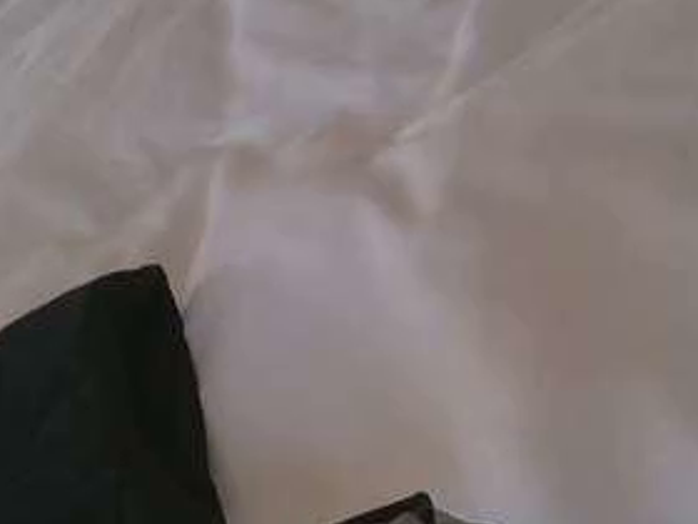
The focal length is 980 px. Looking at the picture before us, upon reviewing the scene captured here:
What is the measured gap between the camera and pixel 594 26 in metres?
0.41

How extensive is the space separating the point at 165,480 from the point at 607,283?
14.1 cm

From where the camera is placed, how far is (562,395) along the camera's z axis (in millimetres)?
247

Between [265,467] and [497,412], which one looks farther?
[265,467]

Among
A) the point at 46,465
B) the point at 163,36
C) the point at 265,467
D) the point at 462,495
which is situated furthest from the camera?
the point at 163,36

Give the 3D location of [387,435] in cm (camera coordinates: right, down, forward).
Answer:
(1.1, 4.8, 26.6)

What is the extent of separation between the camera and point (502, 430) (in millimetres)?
247

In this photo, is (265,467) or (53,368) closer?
(265,467)

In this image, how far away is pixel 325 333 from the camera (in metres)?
0.32

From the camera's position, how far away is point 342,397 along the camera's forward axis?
28.9 centimetres

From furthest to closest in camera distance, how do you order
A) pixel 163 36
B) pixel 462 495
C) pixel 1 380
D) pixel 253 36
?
pixel 163 36, pixel 253 36, pixel 1 380, pixel 462 495

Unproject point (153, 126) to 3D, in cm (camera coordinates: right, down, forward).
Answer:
(-11.0, -7.6, 56.0)

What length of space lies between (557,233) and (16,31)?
27.20 inches

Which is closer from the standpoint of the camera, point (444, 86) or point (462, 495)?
point (462, 495)

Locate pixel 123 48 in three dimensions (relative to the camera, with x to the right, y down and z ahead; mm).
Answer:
(-152, -143, 672)

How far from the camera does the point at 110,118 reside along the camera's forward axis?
0.59 metres

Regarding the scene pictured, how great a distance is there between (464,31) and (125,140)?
20.3cm

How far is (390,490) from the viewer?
0.818 ft

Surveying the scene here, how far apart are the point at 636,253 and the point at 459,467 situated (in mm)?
81

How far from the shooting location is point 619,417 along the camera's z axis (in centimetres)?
23.3

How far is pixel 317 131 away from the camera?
46.9 centimetres

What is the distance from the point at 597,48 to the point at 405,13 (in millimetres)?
164

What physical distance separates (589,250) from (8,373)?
0.682ft
